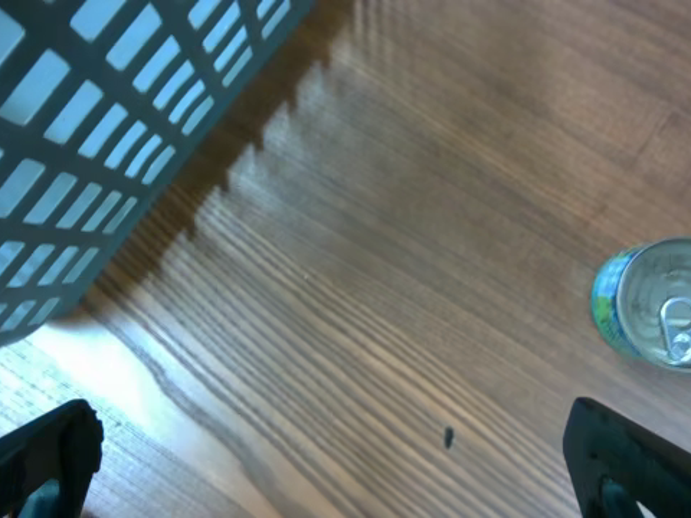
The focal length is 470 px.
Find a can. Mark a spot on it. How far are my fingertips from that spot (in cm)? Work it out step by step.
Where the fingertips would meet: at (328, 425), depth: about 9.5 cm
Can: at (673, 292), depth: about 26.2 cm
Forward = object depth - fingertip depth = 26.2 - 9.5 = 16.7 cm
Right of the fingertips: about 19.4 cm
Down from the fingertips: about -1.5 cm
Straight-line distance = sqrt(forward^2 + right^2 + down^2) = sqrt(16.7^2 + 19.4^2 + (-1.5)^2) = 25.6 cm
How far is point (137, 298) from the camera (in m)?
0.313
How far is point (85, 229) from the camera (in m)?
0.238
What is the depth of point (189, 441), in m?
0.304
